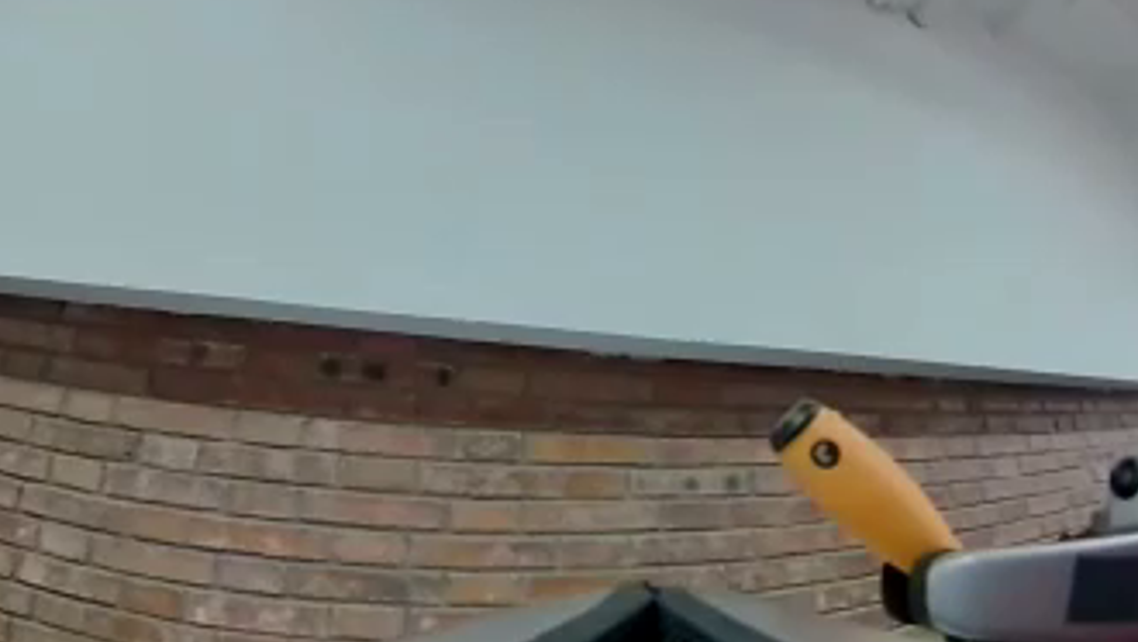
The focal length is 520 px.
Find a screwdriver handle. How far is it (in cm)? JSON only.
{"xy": [839, 464], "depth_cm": 14.9}
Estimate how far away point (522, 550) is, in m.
0.821
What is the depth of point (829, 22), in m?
1.475
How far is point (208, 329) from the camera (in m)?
0.777
